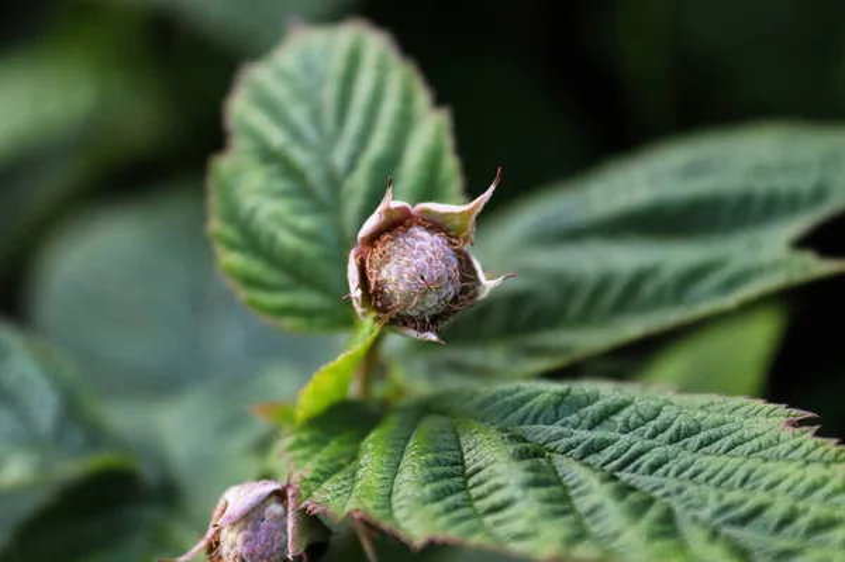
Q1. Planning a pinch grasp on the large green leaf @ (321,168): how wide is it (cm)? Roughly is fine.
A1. About 3 centimeters.

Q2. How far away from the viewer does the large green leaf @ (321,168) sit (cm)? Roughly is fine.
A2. About 16 centimeters.

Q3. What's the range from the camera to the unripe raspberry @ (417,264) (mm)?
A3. About 133 millimeters.

